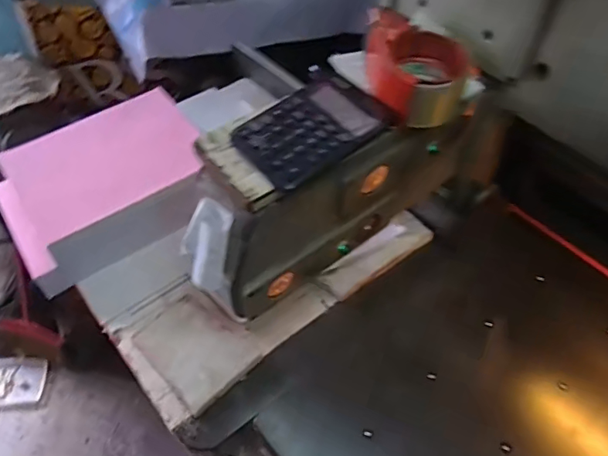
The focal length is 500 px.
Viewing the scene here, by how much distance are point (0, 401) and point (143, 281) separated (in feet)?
3.851

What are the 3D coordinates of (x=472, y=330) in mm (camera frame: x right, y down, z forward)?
(232, 141, 693)

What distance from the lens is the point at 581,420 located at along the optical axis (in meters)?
0.641

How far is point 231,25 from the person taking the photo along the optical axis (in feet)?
3.294

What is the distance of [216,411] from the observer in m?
0.629

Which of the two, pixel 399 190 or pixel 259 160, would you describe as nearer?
pixel 259 160

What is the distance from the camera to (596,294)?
73.0 centimetres

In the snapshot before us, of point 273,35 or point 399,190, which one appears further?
point 273,35

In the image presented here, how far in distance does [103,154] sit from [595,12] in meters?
0.676

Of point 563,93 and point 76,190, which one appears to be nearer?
point 563,93

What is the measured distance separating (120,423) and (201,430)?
1079 mm

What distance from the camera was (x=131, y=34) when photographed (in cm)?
106.5

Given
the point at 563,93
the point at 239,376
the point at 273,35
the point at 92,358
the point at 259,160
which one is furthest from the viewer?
the point at 92,358

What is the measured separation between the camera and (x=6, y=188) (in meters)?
0.754

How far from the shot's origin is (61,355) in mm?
1617

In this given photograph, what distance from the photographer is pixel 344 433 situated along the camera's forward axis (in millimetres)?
622

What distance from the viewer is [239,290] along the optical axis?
1.756ft

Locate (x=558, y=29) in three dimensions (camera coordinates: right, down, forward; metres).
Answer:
(0.262, -0.205, 0.522)

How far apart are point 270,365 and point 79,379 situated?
120.4cm

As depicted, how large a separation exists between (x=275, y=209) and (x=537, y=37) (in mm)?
337

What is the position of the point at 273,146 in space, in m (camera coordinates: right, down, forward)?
(-0.030, -0.080, 0.490)

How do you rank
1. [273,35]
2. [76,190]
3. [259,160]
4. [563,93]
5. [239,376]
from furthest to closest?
[273,35] > [76,190] > [239,376] > [563,93] > [259,160]

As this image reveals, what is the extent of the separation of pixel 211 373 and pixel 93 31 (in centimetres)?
94.3
